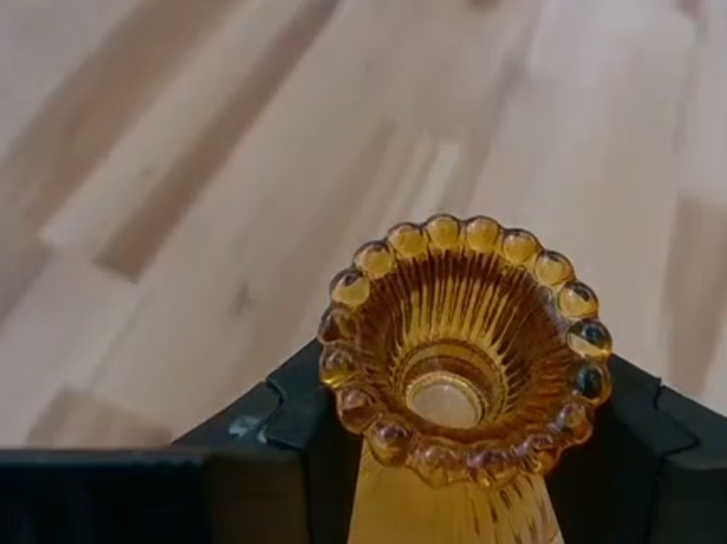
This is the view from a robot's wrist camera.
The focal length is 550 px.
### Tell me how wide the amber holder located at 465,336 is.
4.0cm.

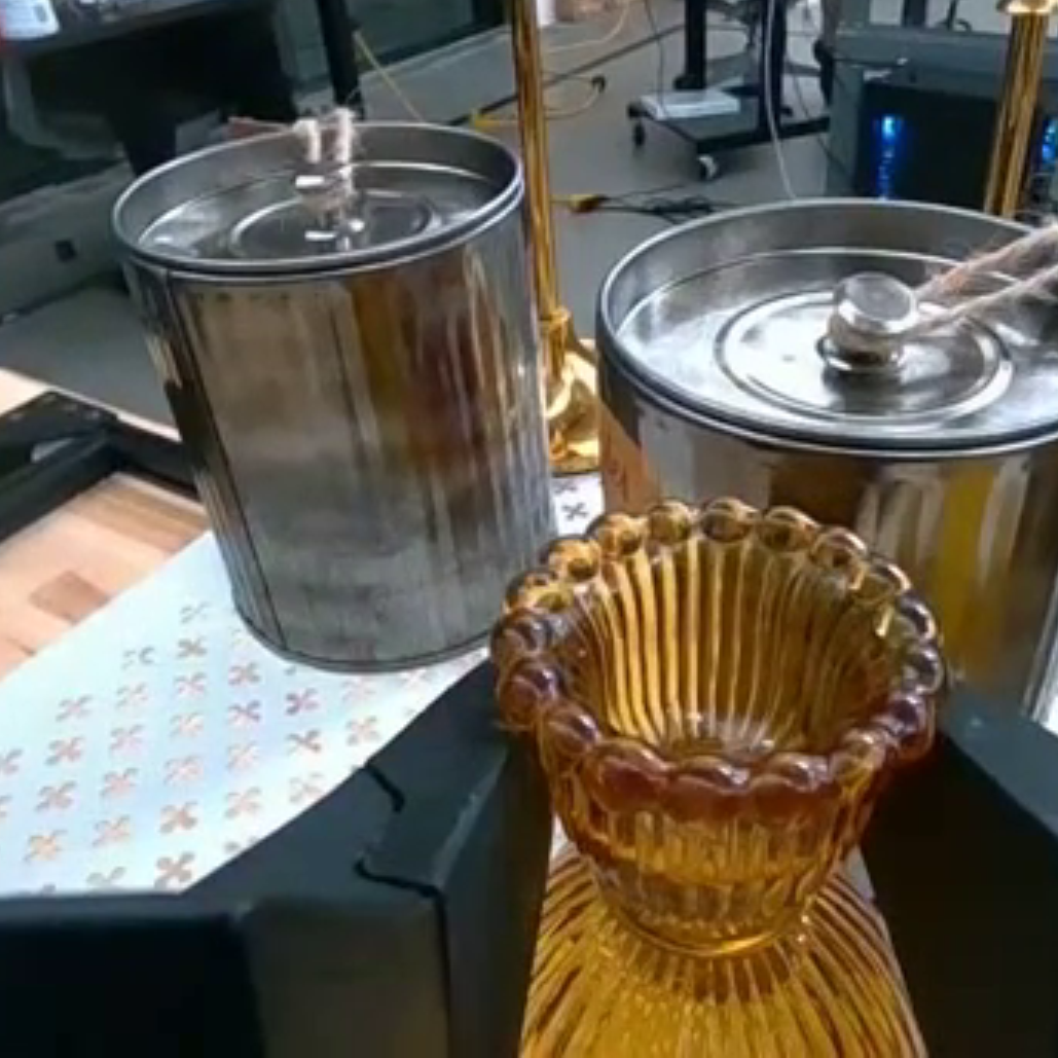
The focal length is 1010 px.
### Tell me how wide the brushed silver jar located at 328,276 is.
6.7cm.

